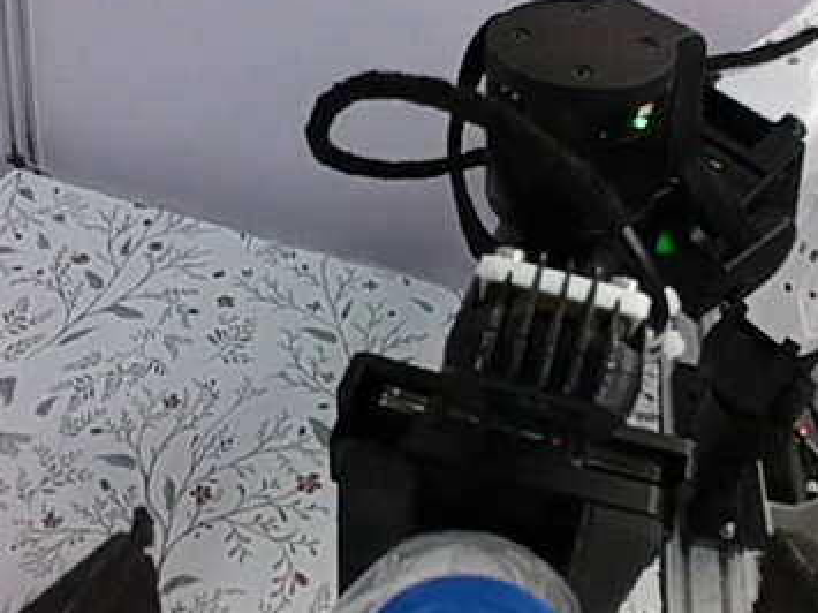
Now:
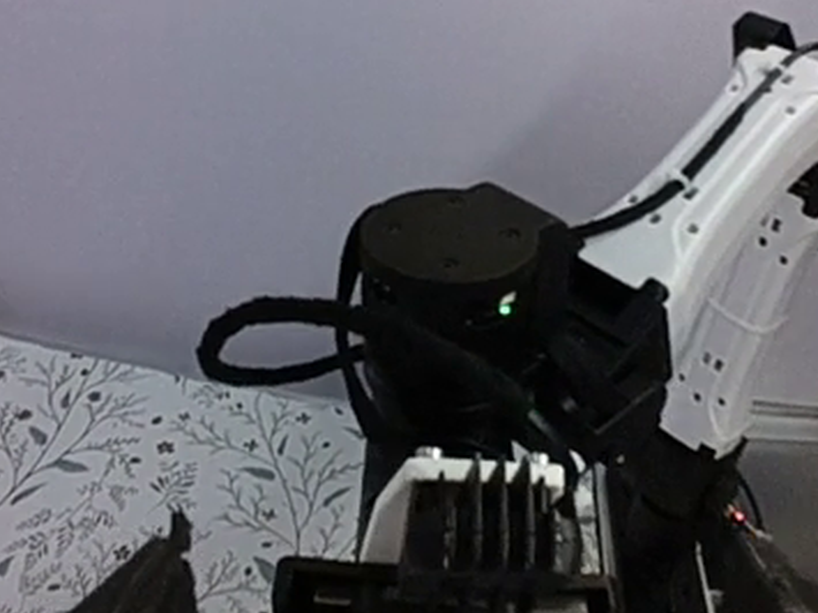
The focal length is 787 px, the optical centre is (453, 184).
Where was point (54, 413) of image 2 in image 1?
[112, 259]
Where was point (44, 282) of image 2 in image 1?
[114, 131]
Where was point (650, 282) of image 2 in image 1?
[788, 117]
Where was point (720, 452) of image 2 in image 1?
[803, 349]
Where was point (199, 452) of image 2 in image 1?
[260, 309]
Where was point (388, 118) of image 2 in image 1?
out of view
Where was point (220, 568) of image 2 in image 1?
[272, 424]
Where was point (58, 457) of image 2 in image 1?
[113, 302]
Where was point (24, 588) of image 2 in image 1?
[65, 430]
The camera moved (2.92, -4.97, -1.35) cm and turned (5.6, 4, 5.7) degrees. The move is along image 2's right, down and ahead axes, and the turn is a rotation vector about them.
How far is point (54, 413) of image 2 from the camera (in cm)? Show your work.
In image 1: (112, 259)
Lens distortion: too large to triangulate
Depth by eye ≈ 66.3 cm
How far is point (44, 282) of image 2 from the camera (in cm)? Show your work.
In image 1: (114, 131)
Lens distortion: too large to triangulate
Depth by eye ≈ 79.2 cm
